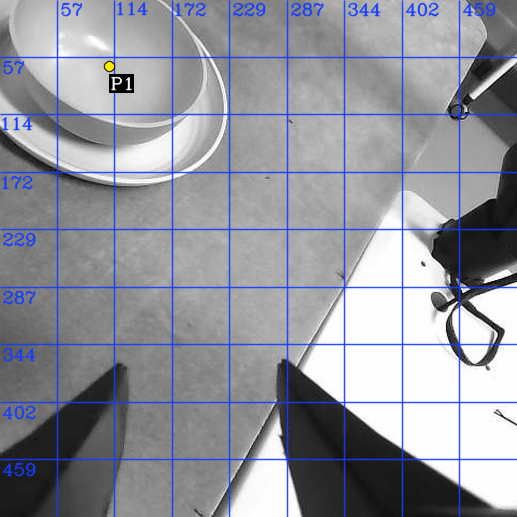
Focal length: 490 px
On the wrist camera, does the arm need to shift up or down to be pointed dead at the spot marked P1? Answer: up
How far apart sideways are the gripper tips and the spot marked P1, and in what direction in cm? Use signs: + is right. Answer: -7.8
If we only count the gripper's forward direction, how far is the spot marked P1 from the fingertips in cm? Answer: 32.4
